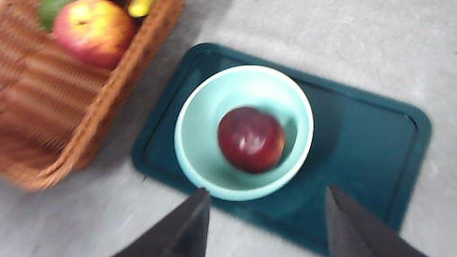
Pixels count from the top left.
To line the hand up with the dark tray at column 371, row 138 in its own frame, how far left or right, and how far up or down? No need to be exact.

Move the gripper 10 centimetres to the right and 10 centimetres down.

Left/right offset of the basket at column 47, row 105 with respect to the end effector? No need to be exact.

Approximately 24 centimetres to the left.

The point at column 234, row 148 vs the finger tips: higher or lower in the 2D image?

In the 2D image, the point at column 234, row 148 appears higher than the finger tips.

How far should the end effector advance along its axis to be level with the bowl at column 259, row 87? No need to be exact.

About 25 centimetres along the axis.

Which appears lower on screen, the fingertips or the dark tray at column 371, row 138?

The fingertips are lower in the photo.

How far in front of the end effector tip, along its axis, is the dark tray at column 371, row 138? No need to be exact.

Looks like 24 centimetres.

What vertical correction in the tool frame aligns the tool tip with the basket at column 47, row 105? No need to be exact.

The TCP, moving up or down in the tool frame to center on the basket at column 47, row 105, needs to go 9 centimetres down.

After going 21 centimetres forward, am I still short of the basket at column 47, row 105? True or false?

true

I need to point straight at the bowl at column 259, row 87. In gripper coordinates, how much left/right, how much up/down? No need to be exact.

Aligning the claw with the bowl at column 259, row 87 in gripper coordinates takes 1 centimetre to the left and 5 centimetres down.

